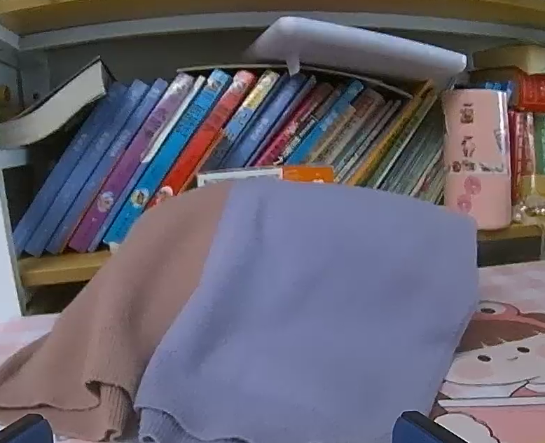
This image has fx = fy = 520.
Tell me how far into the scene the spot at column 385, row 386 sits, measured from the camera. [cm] It's 28.1 centimetres away.
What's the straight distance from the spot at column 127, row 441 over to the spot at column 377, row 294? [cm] roughly 17.8 centimetres
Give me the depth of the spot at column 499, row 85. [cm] Maybe 65.8 centimetres.
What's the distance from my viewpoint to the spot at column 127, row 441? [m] 0.255 metres, roughly.
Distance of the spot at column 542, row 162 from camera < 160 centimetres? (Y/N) Y
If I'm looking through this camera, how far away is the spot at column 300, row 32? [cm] About 48.5 centimetres from the camera.
